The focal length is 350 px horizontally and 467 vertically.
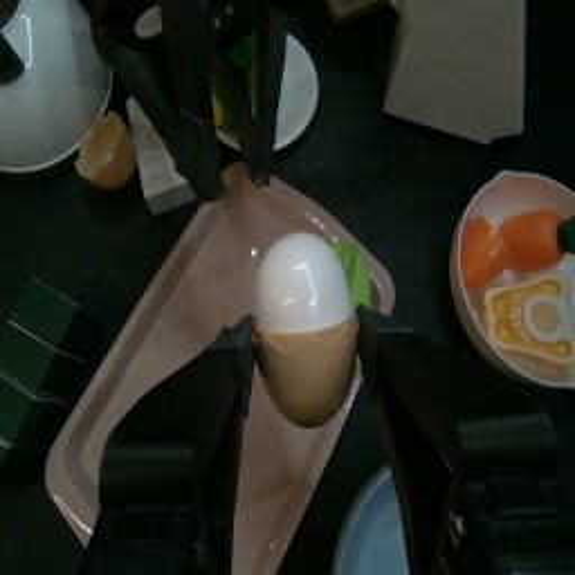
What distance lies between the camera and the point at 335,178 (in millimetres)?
273

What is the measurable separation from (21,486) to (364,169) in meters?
0.283

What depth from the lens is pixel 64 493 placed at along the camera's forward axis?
0.683 ft

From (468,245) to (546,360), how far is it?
2.78 inches

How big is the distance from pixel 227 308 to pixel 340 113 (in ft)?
0.499

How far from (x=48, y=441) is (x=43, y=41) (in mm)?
196

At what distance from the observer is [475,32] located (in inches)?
8.49

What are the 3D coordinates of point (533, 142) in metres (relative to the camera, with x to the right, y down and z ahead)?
(0.201, -0.088, 0.287)

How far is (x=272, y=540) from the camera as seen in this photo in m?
0.209

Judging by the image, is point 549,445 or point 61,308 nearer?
point 549,445

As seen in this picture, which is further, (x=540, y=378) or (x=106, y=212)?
(x=106, y=212)

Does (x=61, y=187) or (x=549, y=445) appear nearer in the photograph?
(x=549, y=445)

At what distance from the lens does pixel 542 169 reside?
0.281 meters

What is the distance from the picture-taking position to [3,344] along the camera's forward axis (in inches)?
8.13

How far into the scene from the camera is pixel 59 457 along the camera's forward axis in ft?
0.702

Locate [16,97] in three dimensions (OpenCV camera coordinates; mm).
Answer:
(-182, -94, 233)

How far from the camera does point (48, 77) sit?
23.7 centimetres

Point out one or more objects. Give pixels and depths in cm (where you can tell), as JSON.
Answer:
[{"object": "pink board", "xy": [189, 324], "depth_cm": 24.3}, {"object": "egg", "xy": [299, 317]}]
